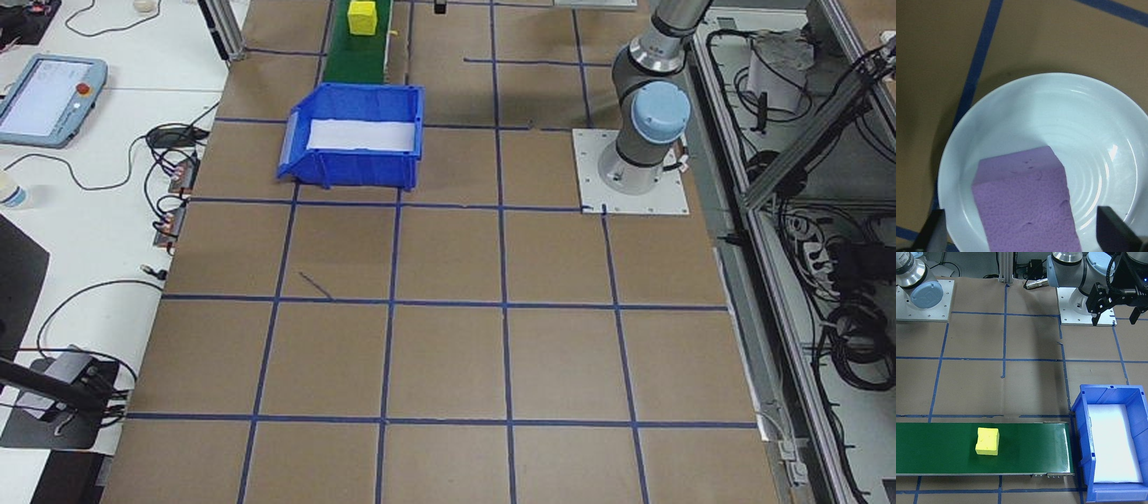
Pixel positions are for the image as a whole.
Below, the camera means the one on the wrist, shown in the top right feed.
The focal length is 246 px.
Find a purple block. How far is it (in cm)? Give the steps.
Location: (1024, 204)
Edges: (979, 215), (1069, 197)
Size in the image = sqrt((1069 - 979)^2 + (215 - 197)^2) = 92 px
Real size ≈ 5.9 cm
Depth = focal length * real size / size in the image = 246 * 5.9 / 92 = 15.8 cm
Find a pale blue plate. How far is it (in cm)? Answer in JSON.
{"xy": [1090, 129], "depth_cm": 21.2}
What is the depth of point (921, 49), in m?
0.214
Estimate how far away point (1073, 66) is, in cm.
21.5
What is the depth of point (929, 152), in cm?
22.6
